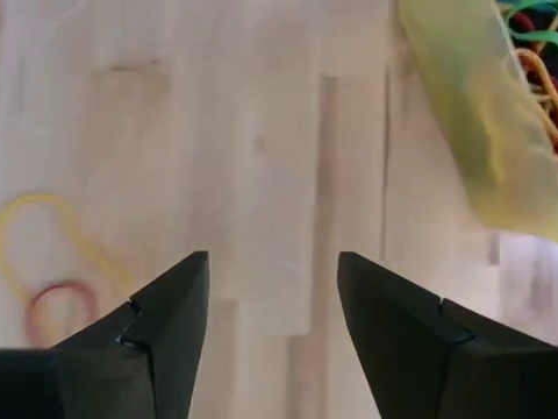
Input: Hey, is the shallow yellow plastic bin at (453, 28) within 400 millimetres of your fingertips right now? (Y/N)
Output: Y
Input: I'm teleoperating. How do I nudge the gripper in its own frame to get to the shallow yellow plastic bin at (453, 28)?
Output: right: 101 millimetres, up: 75 millimetres, forward: 128 millimetres
